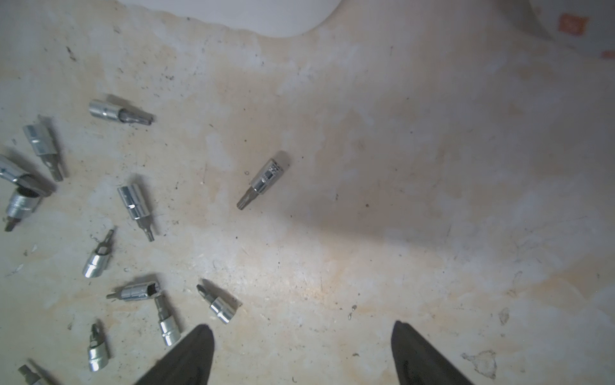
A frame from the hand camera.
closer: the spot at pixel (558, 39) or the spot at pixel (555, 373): The spot at pixel (558, 39).
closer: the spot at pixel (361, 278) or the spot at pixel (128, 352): The spot at pixel (361, 278).
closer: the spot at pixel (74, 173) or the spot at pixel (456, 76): The spot at pixel (456, 76).
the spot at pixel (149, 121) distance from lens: 0.13 metres.
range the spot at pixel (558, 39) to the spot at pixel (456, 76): 0.05 metres.
